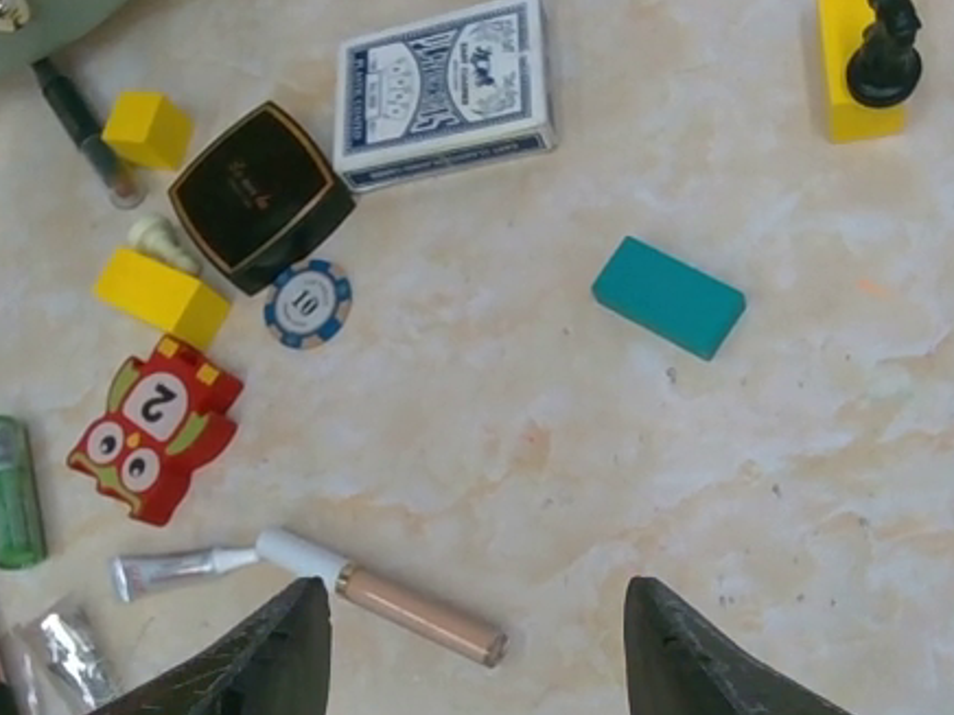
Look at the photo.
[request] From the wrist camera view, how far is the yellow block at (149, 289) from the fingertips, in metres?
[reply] 0.300 metres
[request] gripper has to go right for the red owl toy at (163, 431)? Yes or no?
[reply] no
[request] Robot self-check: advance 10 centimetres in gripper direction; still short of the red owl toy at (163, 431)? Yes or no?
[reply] yes
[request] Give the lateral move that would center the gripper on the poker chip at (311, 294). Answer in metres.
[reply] left 0.075 metres
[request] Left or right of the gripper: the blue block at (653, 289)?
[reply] right
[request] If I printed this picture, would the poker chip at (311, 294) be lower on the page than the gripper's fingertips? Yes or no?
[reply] no
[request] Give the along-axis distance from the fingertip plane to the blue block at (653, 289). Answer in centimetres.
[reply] 18.9 centimetres
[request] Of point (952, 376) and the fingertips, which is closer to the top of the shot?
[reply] point (952, 376)
